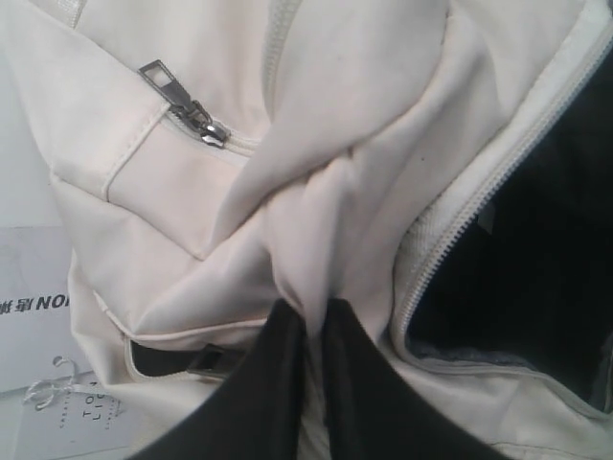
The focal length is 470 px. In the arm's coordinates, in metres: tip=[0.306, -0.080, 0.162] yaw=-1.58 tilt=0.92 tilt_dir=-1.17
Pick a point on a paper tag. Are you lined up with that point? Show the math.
Paper tag: pixel (38, 317)
Going straight down, the gripper lands at: (153, 295)
Gap right in the image ~ -0.006 m
Gap up in the image ~ -0.020 m
Image right, in the arm's axes = (cos(yaw), sin(yaw)) = (cos(-1.58), sin(-1.58)) = (-0.009, -1.000)
Image up, in the arm's axes = (-sin(yaw), cos(yaw)) = (1.000, -0.009)
Move = gap right * image right + gap up * image up = -0.006 * (-0.009, -1.000) + (-0.020) * (1.000, -0.009) = (-0.020, 0.006) m
Goal = tip + move = (0.306, -0.080) + (-0.020, 0.006) = (0.286, -0.074) m
Length of the move = sqrt((-0.020)**2 + 0.006**2) = 0.021 m
Lined up (within 0.02 m)? 0.021 >= 0.02, so no
